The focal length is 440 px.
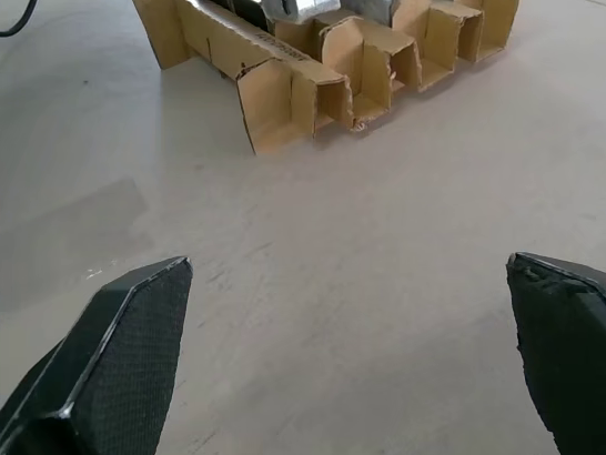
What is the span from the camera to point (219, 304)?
17.0 cm

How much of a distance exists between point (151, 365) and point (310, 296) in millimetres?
94

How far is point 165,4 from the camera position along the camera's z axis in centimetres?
28.7

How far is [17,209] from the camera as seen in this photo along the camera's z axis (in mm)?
224

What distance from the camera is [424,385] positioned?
0.133 metres

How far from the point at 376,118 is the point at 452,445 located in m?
0.170

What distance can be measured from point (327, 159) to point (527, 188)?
0.302 feet

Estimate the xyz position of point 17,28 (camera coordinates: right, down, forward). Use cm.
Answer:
(-24.5, -17.1, 38.0)

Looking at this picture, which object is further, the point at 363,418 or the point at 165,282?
the point at 363,418

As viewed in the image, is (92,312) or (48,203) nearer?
(92,312)

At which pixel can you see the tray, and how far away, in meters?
(291,79), 0.214 meters

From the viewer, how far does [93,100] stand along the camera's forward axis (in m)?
0.293

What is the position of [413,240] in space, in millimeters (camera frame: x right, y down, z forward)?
(45, 5, 177)

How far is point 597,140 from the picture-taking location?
20.3cm

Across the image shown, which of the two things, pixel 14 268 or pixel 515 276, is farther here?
pixel 14 268

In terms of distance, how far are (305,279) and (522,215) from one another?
92mm

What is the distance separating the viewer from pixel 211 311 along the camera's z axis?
0.551ft

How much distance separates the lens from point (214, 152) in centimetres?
23.8
